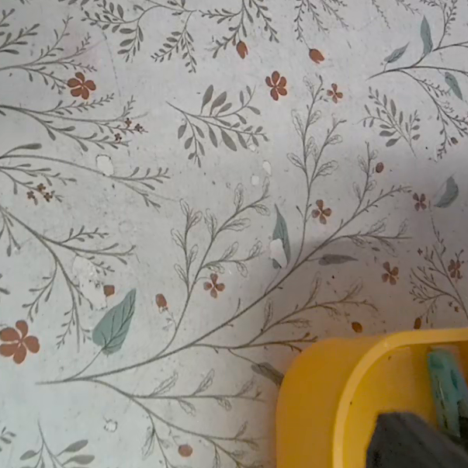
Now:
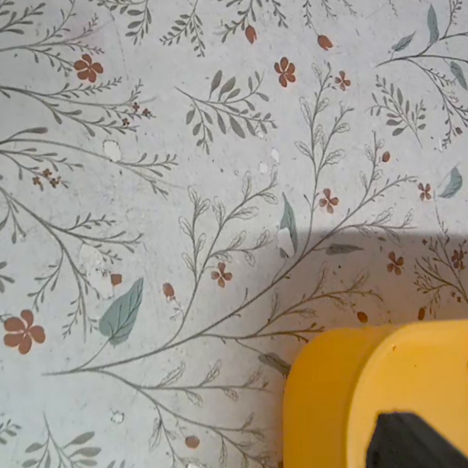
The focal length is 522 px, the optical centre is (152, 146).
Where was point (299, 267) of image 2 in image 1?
[291, 277]
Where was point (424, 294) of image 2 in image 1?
[420, 304]
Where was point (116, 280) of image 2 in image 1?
[109, 291]
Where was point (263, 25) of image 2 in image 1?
[254, 40]
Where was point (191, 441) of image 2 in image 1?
[184, 449]
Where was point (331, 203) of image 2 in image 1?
[324, 214]
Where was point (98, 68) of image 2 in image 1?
[90, 85]
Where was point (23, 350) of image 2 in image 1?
[18, 359]
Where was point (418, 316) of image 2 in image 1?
[414, 325]
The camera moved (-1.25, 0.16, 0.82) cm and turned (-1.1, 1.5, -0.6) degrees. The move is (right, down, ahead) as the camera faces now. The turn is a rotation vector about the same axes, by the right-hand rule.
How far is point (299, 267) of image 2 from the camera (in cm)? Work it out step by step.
Same point in image 1: (291, 277)
Lens distortion: small, but non-square pixels can throw off triangulation
Estimated depth ≈ 31.5 cm
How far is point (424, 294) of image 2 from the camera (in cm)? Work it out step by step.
Same point in image 1: (420, 304)
Lens distortion: small, but non-square pixels can throw off triangulation
Estimated depth ≈ 34.8 cm
